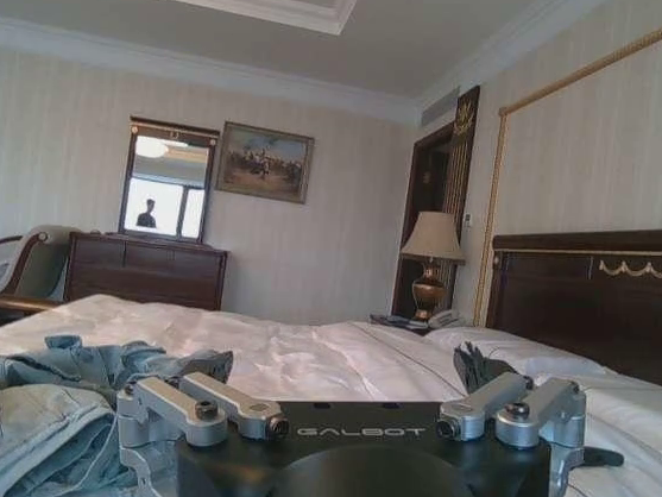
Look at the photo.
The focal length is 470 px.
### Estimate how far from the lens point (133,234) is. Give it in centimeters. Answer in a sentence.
The distance from the camera to point (133,234) is 390.9 cm.

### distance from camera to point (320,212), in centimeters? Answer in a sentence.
Point (320,212) is at a depth of 426.8 cm.

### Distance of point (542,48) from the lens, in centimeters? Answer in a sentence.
The distance from the camera to point (542,48) is 259.8 cm.

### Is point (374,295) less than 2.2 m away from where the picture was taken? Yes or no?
No.

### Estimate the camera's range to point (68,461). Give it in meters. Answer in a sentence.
The distance between the lens and point (68,461) is 0.604 m.

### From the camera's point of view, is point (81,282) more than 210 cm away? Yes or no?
Yes.

